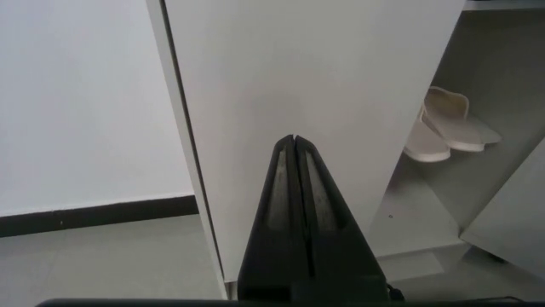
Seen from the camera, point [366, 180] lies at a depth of 35.5 cm.
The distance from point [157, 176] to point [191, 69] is 49.5 cm.
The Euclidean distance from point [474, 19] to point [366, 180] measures 39.9 cm.
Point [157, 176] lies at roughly 65.4 cm from the camera.
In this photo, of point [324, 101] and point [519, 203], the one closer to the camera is point [324, 101].
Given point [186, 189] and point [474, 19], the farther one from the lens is point [186, 189].
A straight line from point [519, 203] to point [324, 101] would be 41.3 cm long.
